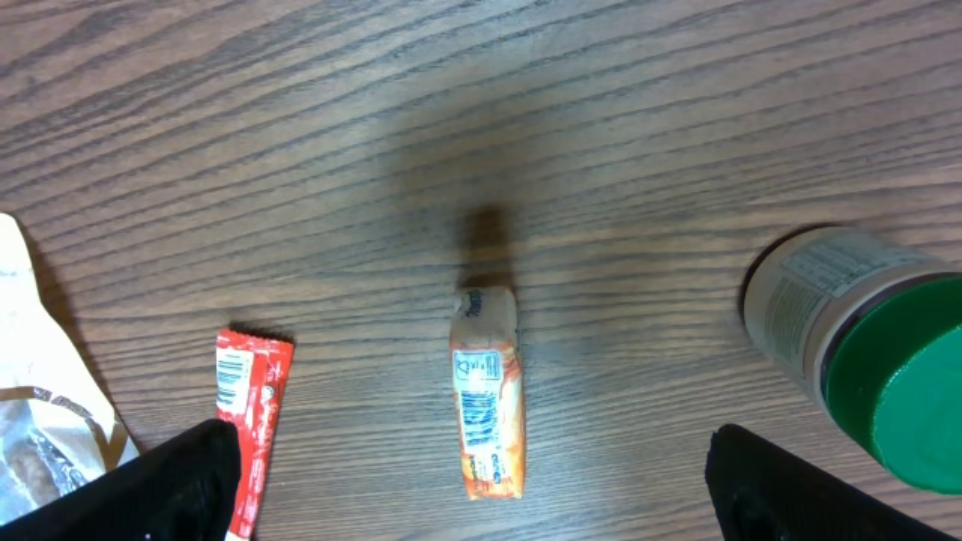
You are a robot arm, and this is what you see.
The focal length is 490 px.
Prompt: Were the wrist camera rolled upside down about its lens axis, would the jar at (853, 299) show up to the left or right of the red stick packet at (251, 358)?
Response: left

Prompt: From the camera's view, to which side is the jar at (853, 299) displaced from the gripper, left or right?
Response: right

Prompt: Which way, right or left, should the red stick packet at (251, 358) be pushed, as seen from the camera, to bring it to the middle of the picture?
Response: right

